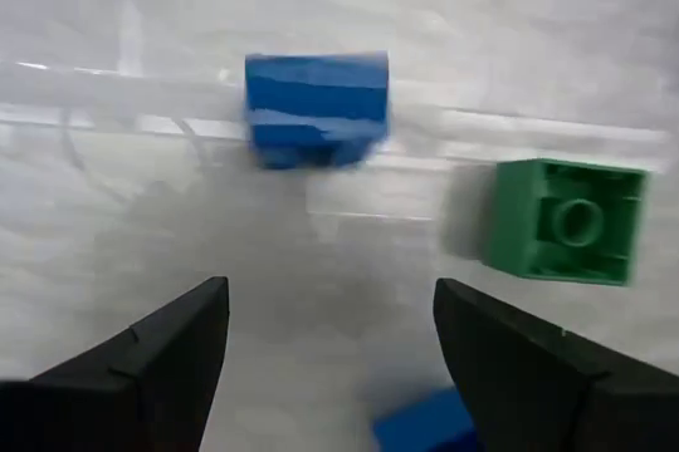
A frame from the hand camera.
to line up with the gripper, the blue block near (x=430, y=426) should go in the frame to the left.
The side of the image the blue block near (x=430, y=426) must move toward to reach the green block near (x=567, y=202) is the right.
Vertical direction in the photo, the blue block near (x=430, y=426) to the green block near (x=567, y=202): up.
